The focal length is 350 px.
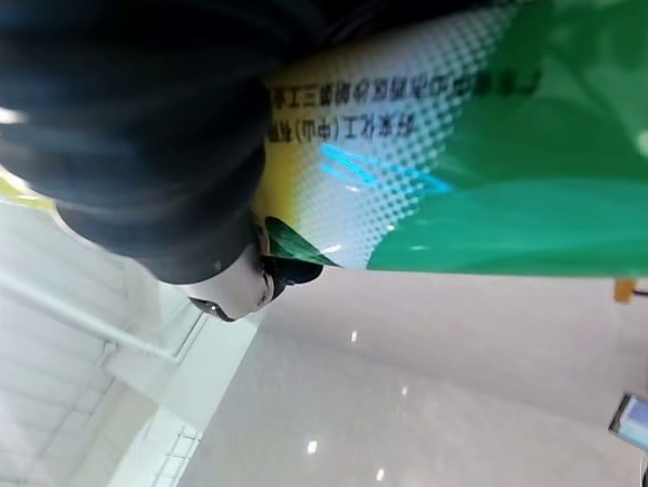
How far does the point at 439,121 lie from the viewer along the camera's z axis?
76 mm

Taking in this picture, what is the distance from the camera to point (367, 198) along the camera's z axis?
90 millimetres

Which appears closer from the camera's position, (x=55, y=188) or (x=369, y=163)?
(x=55, y=188)

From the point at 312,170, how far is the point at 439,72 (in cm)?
3.2

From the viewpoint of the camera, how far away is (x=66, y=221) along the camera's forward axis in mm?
75

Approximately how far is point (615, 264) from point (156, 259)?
95mm

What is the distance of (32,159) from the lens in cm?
6.3

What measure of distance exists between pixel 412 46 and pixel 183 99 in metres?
0.042

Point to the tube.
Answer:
(515, 152)

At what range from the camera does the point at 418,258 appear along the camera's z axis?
9.6 cm

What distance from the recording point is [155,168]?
0.195 feet

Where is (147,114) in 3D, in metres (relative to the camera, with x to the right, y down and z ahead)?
(-0.027, -0.019, 0.054)

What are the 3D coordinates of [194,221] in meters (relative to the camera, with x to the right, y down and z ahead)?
(-0.027, -0.004, 0.073)

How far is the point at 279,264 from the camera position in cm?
11.6

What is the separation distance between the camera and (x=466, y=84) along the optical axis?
63mm

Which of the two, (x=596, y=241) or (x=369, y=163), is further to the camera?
(x=369, y=163)
